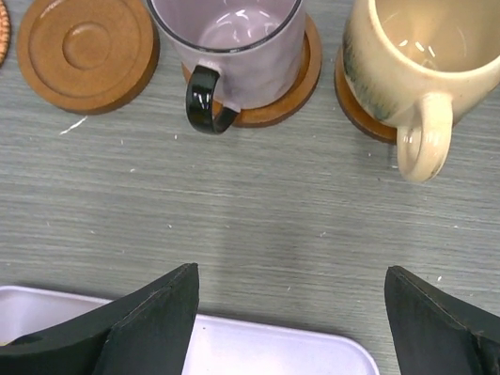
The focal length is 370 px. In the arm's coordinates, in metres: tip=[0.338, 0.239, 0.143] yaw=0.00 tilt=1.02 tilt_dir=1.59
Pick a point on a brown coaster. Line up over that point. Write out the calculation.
Brown coaster: pixel (86, 49)
Spot straight below the gripper: (298, 278)
Offset right in the picture: about -0.168 m
Offset up in the picture: about 0.180 m
Picture right, in the arm's axes = (cos(yaw), sin(yaw)) = (cos(0.00), sin(0.00)) = (1.000, 0.000)
Picture up, in the arm's axes = (-sin(yaw), cos(yaw)) = (0.000, 1.000)
Move = offset right * picture right + offset up * picture up = -0.168 * (1.000, 0.000) + 0.180 * (0.000, 1.000) = (-0.168, 0.180) m
Goal = tip + move = (0.338, 0.239) + (-0.168, 0.180) = (0.170, 0.419) m
Distance to move = sqrt((-0.168)^2 + 0.180^2) = 0.246 m
Already lined up (within 0.02 m)? 0.246 >= 0.02, so no
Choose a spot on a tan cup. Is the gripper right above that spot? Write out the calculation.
Tan cup: pixel (432, 47)
Spot straight below the gripper: (298, 278)
Offset right in the picture: about 0.092 m
Offset up in the picture: about 0.153 m
Picture right, in the arm's axes = (cos(yaw), sin(yaw)) = (cos(0.00), sin(0.00)) = (1.000, 0.000)
Picture up, in the arm's axes = (-sin(yaw), cos(yaw)) = (0.000, 1.000)
Move = offset right * picture right + offset up * picture up = 0.092 * (1.000, 0.000) + 0.153 * (0.000, 1.000) = (0.092, 0.153) m
Goal = tip + move = (0.338, 0.239) + (0.092, 0.153) = (0.430, 0.392) m
Distance to move = sqrt(0.092^2 + 0.153^2) = 0.179 m
Lined up (within 0.02 m)? 0.179 >= 0.02, so no
